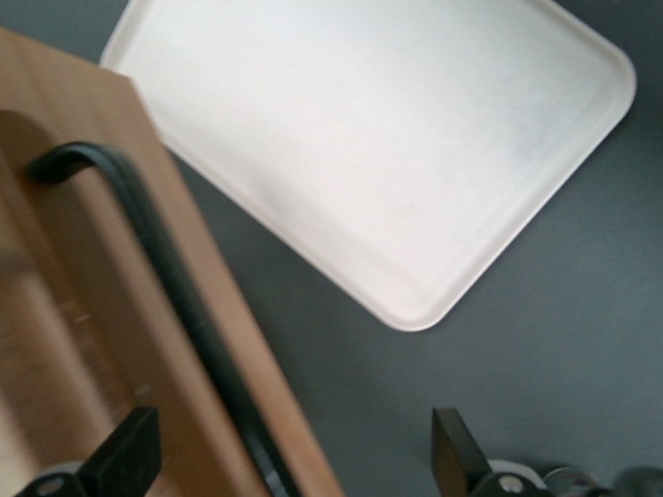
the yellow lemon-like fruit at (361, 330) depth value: Not in view
pixel of the handle: (171, 280)
depth margin the surface at (575, 102) over the surface at (99, 349): 195 mm
deeper of the surface at (376, 295) and the surface at (132, 98): The surface at (376, 295)
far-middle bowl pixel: Not in the image
